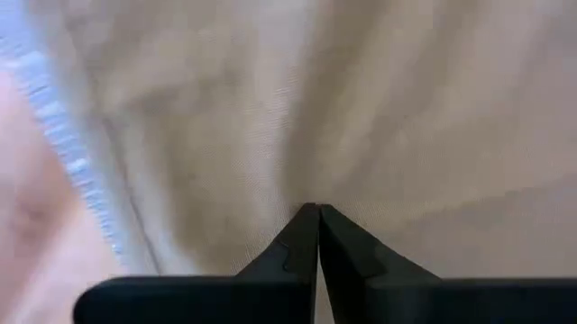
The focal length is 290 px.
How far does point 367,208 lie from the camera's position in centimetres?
11.2

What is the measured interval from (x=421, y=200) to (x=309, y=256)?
0.214 ft

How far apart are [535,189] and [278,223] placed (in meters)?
0.100

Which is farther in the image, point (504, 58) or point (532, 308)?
point (504, 58)

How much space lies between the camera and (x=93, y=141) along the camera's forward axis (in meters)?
0.102

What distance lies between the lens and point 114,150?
0.338 ft

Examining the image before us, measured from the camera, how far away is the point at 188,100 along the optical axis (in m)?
0.102

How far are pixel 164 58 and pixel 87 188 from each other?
5.5 centimetres

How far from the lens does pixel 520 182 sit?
0.111 meters

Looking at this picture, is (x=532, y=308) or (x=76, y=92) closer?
(x=532, y=308)

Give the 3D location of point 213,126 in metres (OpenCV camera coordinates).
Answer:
(-0.028, -0.014, 0.104)

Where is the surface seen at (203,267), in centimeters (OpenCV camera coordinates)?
(-3.4, 4.0, 11.3)

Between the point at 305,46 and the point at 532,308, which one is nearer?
the point at 532,308

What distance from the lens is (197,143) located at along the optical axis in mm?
105

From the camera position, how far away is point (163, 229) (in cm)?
10.9

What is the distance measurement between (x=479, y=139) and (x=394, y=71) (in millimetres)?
41

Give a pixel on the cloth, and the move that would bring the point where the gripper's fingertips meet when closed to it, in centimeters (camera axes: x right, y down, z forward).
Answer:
[310,196], offset (-0.3, -0.7, 0.1)

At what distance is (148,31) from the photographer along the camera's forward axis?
0.097 metres
